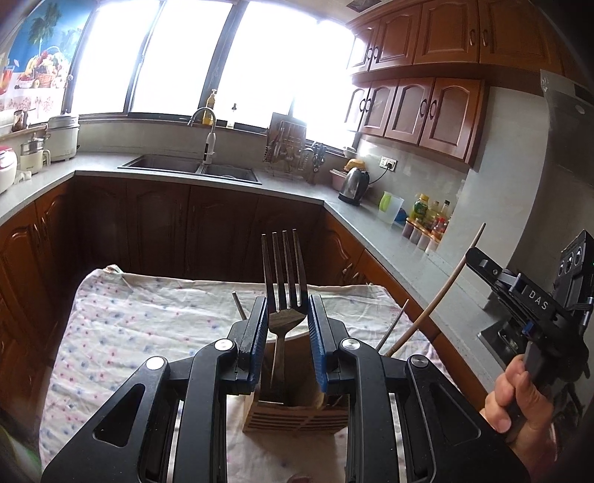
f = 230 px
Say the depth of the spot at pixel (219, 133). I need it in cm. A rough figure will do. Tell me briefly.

Looks like 142 centimeters.

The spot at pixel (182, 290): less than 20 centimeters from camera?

nope

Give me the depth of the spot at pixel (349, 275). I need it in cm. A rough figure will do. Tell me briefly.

The spot at pixel (349, 275) sits about 97 centimeters away.

